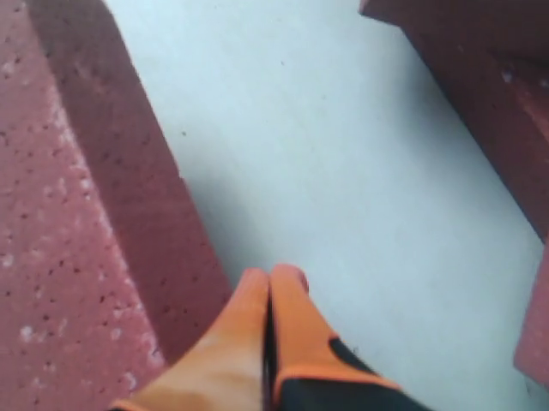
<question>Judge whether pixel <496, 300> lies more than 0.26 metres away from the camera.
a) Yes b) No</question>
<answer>b) No</answer>
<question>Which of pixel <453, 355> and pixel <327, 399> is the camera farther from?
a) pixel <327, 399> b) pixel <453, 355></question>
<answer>b) pixel <453, 355></answer>
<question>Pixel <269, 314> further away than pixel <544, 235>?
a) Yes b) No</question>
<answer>b) No</answer>
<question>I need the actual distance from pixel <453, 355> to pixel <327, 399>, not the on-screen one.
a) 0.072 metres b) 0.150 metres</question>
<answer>b) 0.150 metres</answer>
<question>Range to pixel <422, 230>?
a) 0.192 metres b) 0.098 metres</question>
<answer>a) 0.192 metres</answer>
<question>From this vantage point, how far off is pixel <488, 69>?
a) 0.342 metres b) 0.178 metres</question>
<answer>b) 0.178 metres</answer>
